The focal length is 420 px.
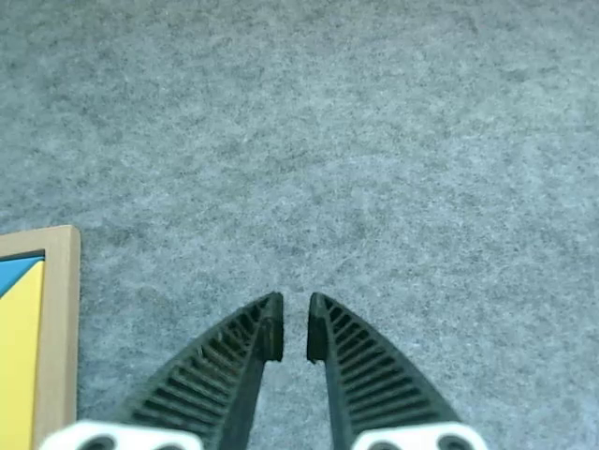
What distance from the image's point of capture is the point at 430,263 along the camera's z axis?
0.578 ft

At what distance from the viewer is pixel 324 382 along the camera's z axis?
0.16 meters

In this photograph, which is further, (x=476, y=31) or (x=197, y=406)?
(x=476, y=31)

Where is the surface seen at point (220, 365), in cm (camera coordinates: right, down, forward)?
(-2.0, 3.1, 9.5)

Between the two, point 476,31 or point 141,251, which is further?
point 476,31

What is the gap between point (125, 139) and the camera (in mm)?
201

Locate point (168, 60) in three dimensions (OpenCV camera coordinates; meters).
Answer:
(-0.074, -0.087, 0.223)

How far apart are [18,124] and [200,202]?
0.10 metres

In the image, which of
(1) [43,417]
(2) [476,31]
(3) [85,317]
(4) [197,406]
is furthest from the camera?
(2) [476,31]

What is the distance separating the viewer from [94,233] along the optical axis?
7.09 inches

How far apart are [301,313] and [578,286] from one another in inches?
4.48

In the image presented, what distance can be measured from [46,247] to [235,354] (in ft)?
0.37

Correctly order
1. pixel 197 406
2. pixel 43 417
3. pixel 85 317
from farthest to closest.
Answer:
pixel 85 317, pixel 43 417, pixel 197 406

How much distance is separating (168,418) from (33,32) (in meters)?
0.24

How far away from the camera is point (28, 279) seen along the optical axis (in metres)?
0.16

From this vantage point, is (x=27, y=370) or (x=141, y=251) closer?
(x=27, y=370)

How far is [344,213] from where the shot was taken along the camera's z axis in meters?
0.19

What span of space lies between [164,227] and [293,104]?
0.09 meters

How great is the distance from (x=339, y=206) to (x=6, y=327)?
0.447ft

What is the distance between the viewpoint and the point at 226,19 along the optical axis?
0.24 m

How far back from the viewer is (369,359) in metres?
0.10

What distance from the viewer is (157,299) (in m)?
0.17

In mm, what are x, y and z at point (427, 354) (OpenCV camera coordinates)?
(45, 49, 161)
